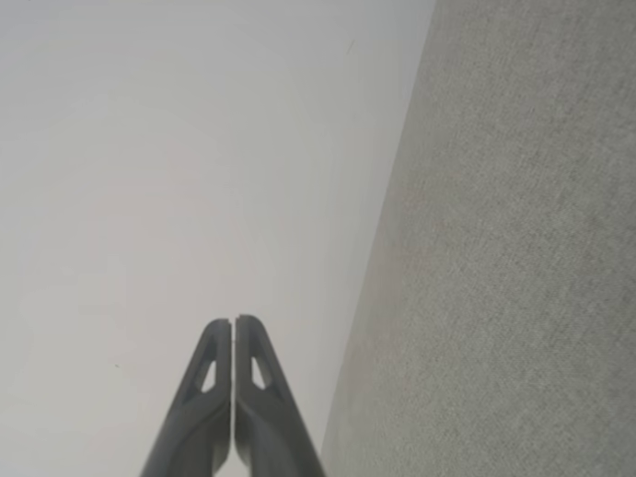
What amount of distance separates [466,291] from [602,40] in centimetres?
13.0

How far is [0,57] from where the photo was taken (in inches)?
16.42

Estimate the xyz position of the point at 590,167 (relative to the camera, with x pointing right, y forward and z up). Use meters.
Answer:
(0.099, 0.191, 0.026)

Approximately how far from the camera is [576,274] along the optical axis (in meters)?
0.194

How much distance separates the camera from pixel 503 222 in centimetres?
23.9

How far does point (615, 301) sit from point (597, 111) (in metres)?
0.069

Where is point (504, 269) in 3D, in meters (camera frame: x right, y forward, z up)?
(0.086, 0.236, -0.015)

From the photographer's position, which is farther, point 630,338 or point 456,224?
point 456,224

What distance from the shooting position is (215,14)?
0.464m

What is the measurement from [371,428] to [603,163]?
30.3cm

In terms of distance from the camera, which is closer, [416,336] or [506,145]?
[506,145]

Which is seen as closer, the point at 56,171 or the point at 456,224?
the point at 456,224

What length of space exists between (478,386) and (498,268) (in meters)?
0.062

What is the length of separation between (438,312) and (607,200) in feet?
0.433

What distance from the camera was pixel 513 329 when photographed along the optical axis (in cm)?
22.7

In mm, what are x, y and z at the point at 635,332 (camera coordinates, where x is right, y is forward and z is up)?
(102, 168, -31)

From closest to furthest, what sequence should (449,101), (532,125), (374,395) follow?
(532,125) → (449,101) → (374,395)

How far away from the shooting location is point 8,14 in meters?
0.406

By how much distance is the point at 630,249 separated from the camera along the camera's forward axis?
0.172 meters

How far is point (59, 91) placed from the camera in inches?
17.66

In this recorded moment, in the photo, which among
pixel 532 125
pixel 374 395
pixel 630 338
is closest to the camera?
pixel 630 338

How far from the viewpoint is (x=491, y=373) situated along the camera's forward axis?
239 millimetres

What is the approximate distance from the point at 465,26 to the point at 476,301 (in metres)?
0.166
